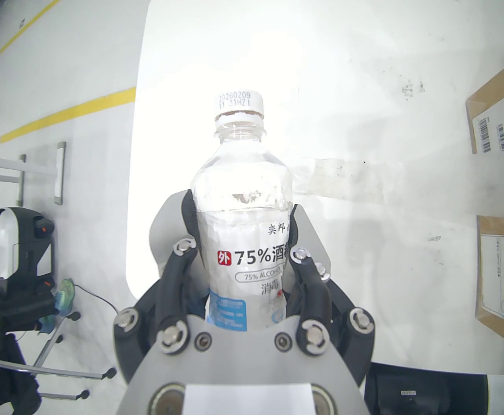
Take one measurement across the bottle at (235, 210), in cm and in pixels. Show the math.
True size ~ 5.2 cm
Edges: (197, 211), (291, 209)
Size in pixels = sqrt((291 - 197)**2 + (211 - 209)**2) = 94 px
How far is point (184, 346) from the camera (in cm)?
5.6
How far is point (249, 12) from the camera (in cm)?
25.7
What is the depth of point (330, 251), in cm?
22.2
